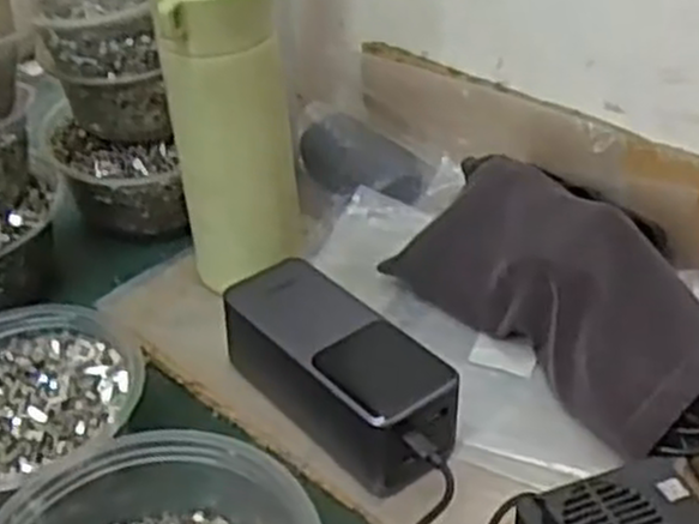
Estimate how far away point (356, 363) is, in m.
0.462
